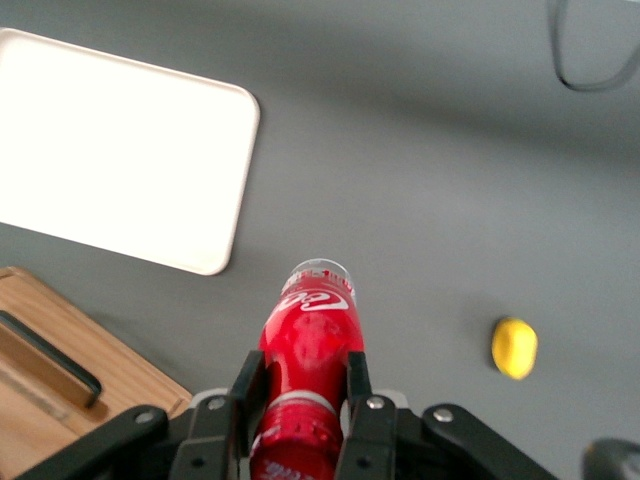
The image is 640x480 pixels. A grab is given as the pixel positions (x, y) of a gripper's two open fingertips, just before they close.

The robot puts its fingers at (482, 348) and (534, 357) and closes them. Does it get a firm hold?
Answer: Yes

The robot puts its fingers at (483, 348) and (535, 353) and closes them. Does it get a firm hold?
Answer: Yes

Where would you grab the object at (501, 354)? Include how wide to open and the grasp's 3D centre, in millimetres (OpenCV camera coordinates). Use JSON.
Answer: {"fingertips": [[486, 363], [536, 328]], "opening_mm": 86, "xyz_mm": [272, 154, 557]}

